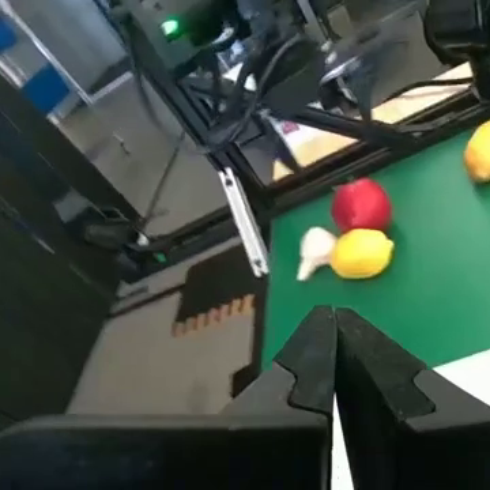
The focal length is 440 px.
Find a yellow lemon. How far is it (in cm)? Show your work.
Pixel: (365, 247)
Edges: (332, 253), (391, 253)
Apparent span = 391 - 332 = 59 px
True span ≈ 6.1 cm
Distance from the camera = focal length × true span / apparent span = 440 × 6.1 / 59 = 45.5 cm
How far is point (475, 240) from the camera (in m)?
0.442
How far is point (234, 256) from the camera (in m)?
2.306
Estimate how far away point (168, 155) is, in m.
3.787
